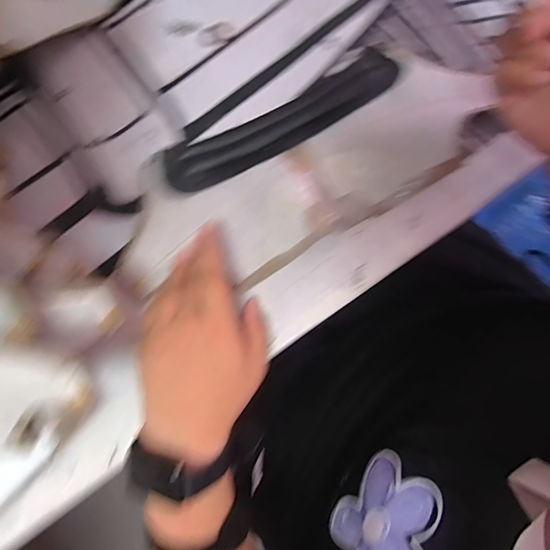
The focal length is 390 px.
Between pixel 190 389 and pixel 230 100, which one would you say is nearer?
pixel 190 389

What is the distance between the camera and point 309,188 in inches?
12.68

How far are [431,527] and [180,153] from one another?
33.3 centimetres

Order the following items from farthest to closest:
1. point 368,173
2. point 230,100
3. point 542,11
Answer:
point 230,100
point 368,173
point 542,11

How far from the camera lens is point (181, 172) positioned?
328 millimetres

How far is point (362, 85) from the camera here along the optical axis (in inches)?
13.40

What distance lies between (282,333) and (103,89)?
0.913 feet

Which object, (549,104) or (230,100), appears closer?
(549,104)

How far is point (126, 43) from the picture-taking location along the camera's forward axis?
1.190ft

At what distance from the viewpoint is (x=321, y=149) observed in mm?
332

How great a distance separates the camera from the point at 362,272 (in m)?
0.32

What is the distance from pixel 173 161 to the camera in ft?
1.08

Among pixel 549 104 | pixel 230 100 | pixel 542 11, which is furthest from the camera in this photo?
pixel 230 100

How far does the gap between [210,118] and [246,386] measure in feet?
0.79

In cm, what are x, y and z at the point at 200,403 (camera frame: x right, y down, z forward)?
(-5.0, 8.6, 25.9)

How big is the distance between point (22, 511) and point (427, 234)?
394 mm

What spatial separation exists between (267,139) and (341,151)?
0.216ft

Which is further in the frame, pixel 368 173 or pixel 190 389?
pixel 368 173

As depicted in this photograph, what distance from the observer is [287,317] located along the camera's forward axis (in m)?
0.32

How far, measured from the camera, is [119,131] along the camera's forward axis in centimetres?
34.9

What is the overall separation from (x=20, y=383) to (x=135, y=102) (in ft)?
0.84

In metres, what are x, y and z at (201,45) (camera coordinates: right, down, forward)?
(-0.068, -0.215, 0.361)

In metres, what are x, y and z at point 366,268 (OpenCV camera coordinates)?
(0.077, -0.006, 0.324)
